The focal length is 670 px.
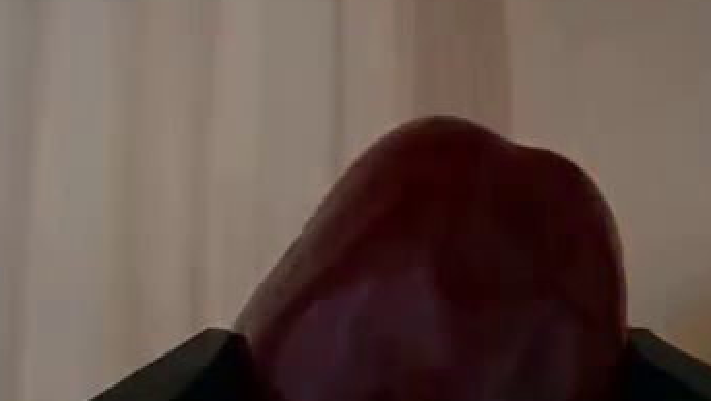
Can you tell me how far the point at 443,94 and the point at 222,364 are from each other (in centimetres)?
11.8

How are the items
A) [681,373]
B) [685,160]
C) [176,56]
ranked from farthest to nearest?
[176,56] > [685,160] > [681,373]

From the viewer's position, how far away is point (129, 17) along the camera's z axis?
0.666 feet

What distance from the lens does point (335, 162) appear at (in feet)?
0.618

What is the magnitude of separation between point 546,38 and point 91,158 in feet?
0.440

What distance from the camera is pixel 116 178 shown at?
19.6 cm

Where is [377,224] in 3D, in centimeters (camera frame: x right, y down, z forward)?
(0.3, 0.3, 9.0)

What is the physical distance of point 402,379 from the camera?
0.082 metres

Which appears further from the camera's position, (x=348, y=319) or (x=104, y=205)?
(x=104, y=205)

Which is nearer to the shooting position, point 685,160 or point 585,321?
point 585,321

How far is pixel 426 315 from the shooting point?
83mm

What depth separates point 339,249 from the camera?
9.1 cm

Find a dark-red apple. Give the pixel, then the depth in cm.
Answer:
[428,335], 8.3 cm

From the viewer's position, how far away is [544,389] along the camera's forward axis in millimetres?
83

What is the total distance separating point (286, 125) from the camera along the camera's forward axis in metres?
0.192

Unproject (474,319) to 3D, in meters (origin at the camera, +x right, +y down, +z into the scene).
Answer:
(0.015, 0.015, 0.083)

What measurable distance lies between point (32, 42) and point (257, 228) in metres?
0.090

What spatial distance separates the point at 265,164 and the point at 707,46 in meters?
0.125
